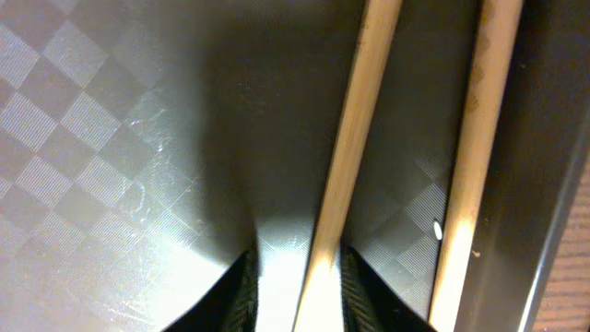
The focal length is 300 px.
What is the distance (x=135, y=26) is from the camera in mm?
76

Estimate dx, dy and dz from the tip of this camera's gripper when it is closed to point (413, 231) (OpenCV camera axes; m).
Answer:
(0.039, -0.014, 0.000)

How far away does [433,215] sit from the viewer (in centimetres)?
9.3

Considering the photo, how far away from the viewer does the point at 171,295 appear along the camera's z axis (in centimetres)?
10.2

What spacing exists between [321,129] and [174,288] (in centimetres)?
7.3

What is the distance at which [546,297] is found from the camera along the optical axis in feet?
0.342

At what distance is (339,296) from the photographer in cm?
10.2

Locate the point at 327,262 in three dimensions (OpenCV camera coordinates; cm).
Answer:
(1.1, 3.1, 9.6)

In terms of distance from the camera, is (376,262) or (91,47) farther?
(376,262)

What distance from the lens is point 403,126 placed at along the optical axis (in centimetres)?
8.5

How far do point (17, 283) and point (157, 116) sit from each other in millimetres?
78

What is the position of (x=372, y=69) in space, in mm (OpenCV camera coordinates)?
(21, -25, 79)

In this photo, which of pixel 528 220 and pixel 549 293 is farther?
pixel 549 293

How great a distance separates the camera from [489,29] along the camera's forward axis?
0.234ft

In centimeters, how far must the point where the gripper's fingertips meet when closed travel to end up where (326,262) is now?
1.2

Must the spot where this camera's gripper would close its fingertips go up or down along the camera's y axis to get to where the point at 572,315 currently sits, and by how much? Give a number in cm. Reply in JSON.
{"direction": "down", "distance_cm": 1.9}

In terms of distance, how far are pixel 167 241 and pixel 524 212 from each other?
0.348ft

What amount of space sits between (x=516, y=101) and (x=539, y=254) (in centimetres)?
4.2

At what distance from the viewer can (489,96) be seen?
75 mm

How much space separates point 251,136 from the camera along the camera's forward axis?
0.085m

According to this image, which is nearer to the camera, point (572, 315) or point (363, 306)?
point (363, 306)

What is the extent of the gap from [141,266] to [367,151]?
0.082m

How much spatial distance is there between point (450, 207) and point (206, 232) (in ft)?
0.245

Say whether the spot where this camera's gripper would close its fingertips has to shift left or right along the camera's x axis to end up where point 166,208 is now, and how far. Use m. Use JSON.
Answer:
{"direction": "left", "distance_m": 0.039}

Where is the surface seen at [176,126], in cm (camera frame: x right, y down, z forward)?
(-3.3, -1.1, 8.4)
